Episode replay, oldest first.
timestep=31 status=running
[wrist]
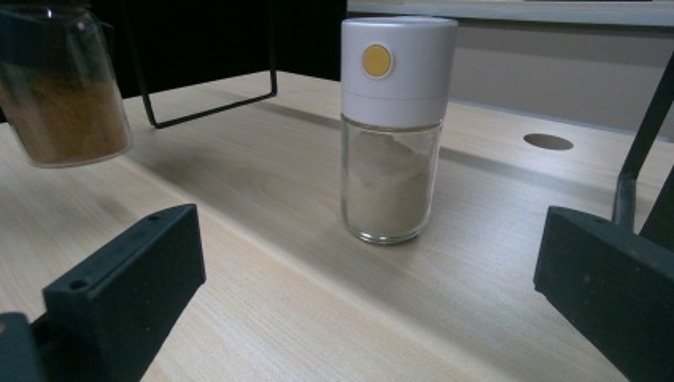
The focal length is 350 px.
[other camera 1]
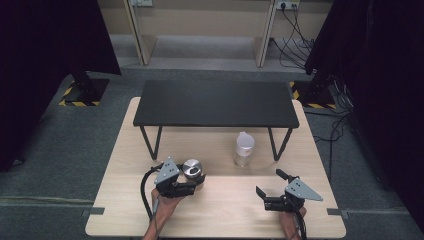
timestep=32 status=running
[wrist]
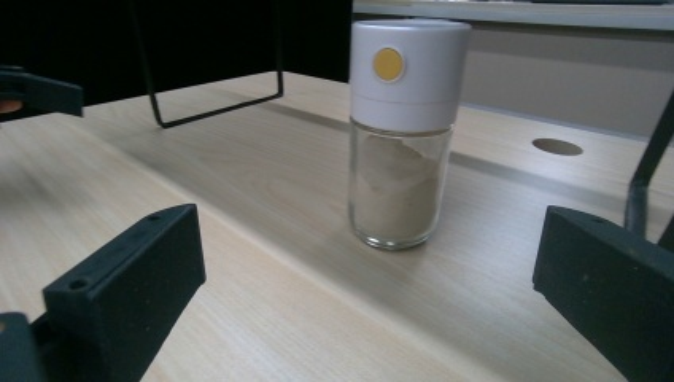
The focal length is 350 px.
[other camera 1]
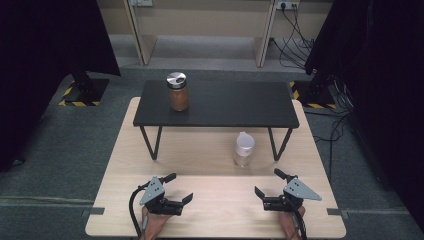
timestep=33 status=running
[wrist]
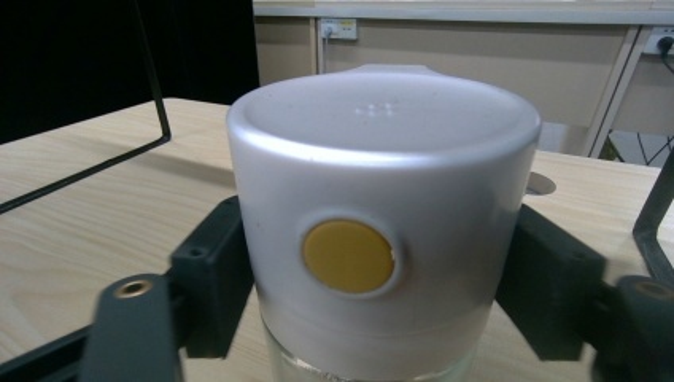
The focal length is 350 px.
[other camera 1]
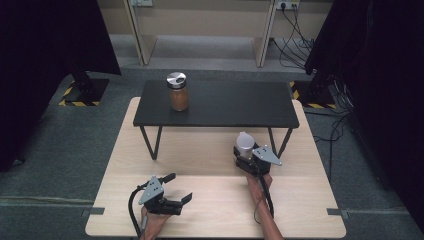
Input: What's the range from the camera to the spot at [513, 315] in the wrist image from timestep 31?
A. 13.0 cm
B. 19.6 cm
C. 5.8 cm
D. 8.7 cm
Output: B
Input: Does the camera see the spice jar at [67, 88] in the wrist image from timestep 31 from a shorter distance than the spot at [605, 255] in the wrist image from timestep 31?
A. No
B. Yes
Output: A
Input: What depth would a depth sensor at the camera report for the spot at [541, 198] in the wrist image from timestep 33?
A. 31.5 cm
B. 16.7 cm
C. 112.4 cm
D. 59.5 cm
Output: A
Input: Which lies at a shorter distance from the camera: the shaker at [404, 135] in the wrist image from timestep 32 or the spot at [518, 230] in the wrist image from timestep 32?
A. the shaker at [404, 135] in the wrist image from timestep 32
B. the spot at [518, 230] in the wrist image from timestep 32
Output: A
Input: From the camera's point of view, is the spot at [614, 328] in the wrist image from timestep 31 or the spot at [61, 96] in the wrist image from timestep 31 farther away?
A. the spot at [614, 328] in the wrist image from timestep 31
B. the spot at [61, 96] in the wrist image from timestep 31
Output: B
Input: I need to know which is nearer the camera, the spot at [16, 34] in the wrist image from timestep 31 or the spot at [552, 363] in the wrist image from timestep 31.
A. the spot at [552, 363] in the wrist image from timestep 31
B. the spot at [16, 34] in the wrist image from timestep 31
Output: A
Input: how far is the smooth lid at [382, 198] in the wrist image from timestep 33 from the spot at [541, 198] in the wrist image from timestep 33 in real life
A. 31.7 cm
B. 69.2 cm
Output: A
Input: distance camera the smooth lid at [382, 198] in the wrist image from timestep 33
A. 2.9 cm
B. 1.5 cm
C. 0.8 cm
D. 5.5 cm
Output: D
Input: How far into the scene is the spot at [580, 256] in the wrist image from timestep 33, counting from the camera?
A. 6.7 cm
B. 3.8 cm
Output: A
